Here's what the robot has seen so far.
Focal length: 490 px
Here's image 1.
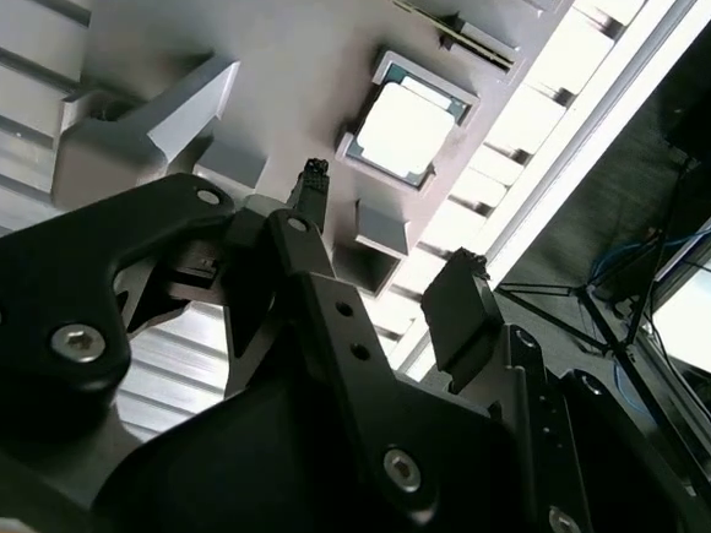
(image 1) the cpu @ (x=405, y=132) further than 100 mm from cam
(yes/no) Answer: yes
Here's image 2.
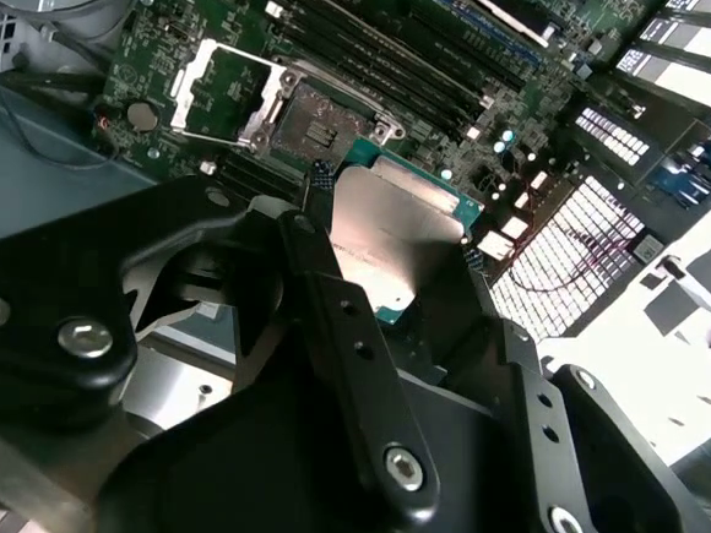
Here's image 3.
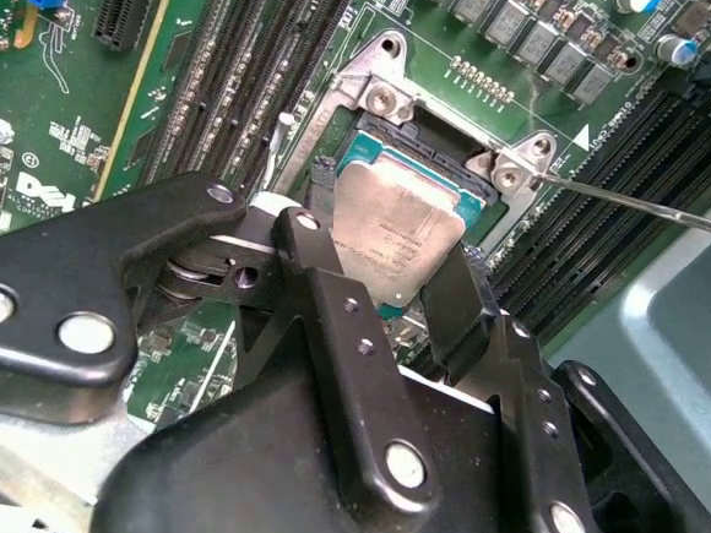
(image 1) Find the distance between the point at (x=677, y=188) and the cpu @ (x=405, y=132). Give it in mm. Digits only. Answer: 1169
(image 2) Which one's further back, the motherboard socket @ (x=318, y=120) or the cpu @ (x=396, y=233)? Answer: motherboard socket
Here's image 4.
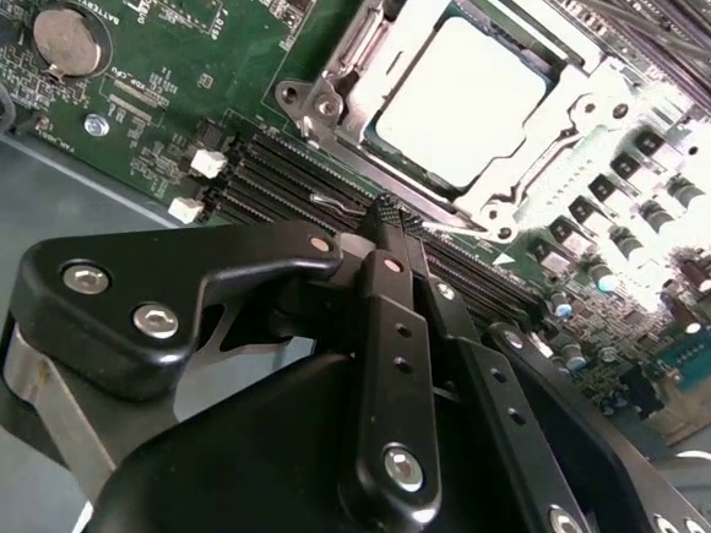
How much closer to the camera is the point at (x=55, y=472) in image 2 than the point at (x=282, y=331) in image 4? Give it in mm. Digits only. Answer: 53
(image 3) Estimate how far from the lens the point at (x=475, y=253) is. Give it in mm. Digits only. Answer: 148
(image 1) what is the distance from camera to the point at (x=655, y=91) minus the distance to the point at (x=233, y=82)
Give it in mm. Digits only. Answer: 808
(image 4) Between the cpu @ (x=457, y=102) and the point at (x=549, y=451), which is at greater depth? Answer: cpu @ (x=457, y=102)
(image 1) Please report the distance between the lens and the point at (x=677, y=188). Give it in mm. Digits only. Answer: 1158
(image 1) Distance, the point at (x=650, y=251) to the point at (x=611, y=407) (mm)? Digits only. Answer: 1239
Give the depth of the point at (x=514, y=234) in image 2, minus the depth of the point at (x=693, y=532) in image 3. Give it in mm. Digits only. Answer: 271
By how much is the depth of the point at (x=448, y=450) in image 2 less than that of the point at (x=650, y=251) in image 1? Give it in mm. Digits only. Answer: 1082
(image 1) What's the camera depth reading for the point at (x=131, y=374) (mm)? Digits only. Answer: 397
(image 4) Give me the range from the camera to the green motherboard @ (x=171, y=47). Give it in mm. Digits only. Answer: 153
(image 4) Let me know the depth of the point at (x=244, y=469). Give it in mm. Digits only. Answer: 61
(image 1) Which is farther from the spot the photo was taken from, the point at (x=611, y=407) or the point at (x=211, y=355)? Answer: point at (x=211, y=355)
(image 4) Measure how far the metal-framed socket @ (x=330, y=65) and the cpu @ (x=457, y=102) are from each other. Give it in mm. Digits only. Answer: 41
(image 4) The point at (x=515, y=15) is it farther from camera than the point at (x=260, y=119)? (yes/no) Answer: no
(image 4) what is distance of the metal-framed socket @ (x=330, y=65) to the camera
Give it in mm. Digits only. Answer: 151
